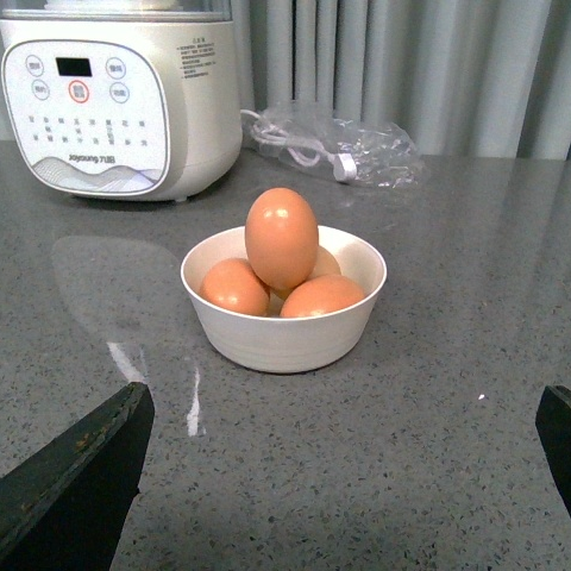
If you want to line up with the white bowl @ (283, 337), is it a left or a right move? left
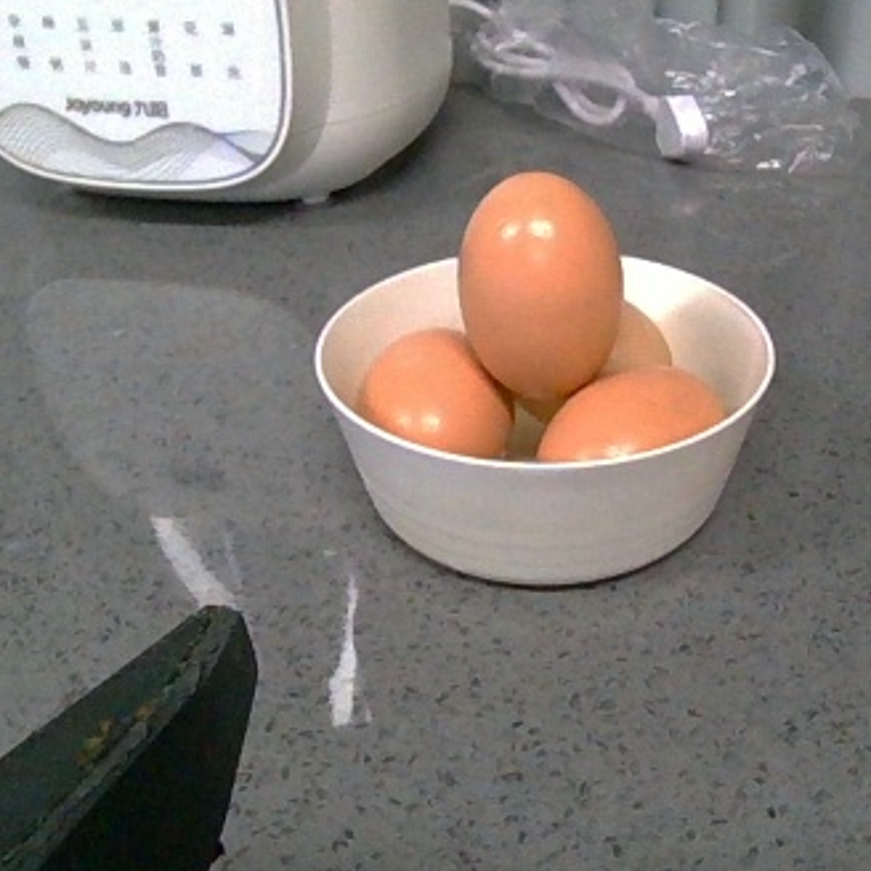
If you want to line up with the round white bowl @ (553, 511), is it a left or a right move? left
